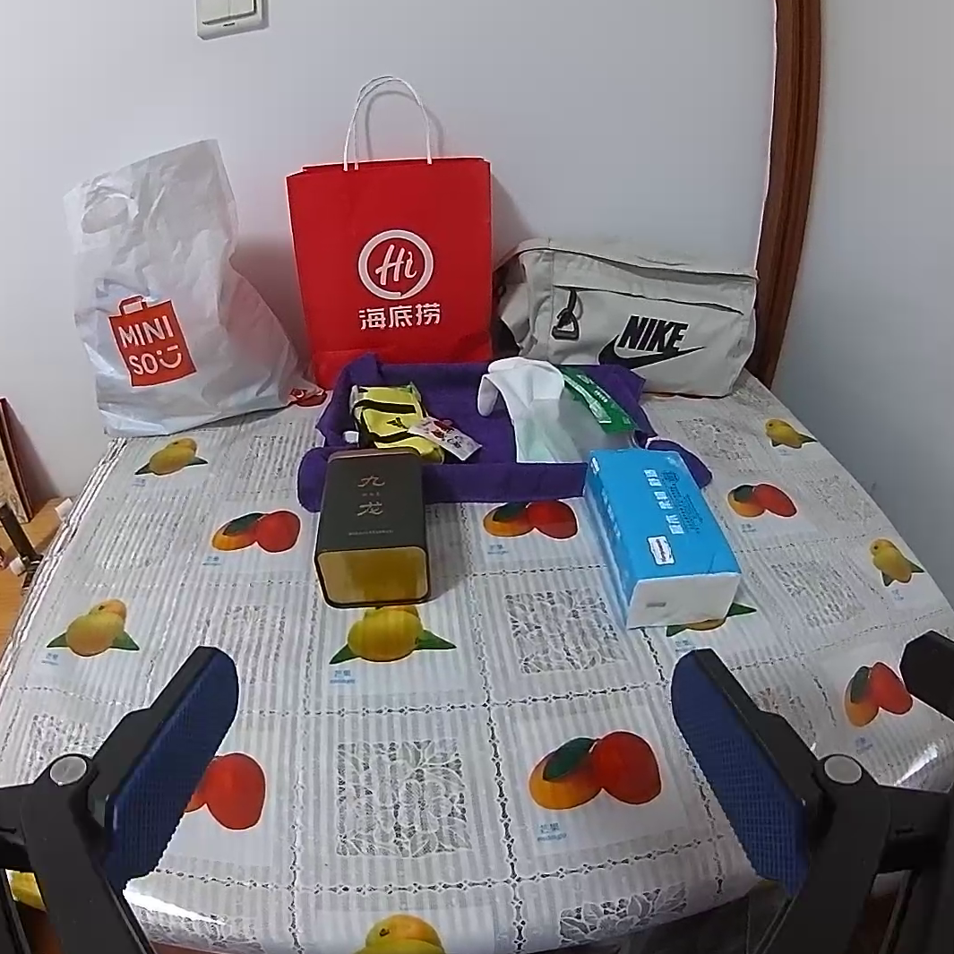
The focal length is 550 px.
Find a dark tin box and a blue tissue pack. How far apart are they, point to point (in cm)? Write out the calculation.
Dark tin box: pixel (373, 528), depth ≈ 38.9 cm
Blue tissue pack: pixel (662, 541), depth ≈ 38.2 cm
Difference across the image ≈ 21.0 cm
Depth difference = 38.9 - 38.2 = 0.7 cm
Straight-line distance = sqrt(difference across the image^2 + depth difference^2) = sqrt(21.0^2 + 0.7^2) = 21.0 cm
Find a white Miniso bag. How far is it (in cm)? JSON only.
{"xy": [169, 299], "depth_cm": 47.8}
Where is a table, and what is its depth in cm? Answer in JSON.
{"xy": [429, 774], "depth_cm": 30.8}
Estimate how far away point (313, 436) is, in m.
0.59
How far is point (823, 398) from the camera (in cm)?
72.6
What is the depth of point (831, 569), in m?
0.43
